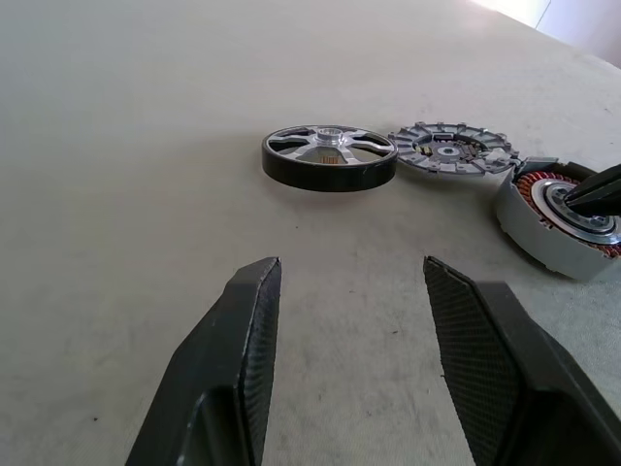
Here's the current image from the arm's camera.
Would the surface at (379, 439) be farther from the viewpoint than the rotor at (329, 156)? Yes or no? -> no
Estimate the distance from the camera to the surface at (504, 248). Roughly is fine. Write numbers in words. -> twenty-four centimetres
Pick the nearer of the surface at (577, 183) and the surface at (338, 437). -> the surface at (338, 437)
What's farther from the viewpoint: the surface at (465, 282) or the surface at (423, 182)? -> the surface at (423, 182)
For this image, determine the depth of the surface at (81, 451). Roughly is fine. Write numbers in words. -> thirteen centimetres
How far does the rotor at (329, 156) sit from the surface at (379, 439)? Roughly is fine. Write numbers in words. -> fifteen centimetres
